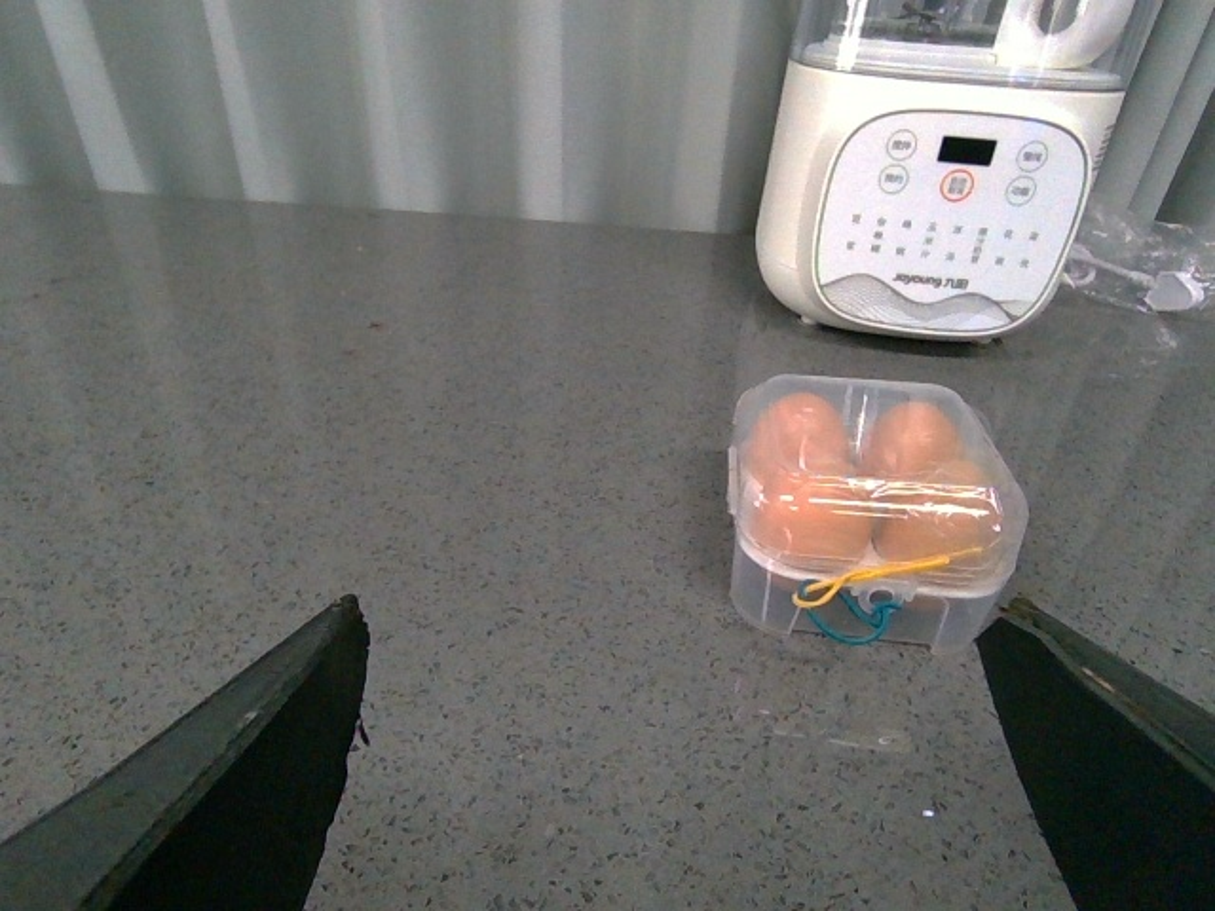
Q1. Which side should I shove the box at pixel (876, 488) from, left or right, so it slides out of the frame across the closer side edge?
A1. left

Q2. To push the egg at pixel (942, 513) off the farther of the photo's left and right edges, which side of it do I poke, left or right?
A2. right

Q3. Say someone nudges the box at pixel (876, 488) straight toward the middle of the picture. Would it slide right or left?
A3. left

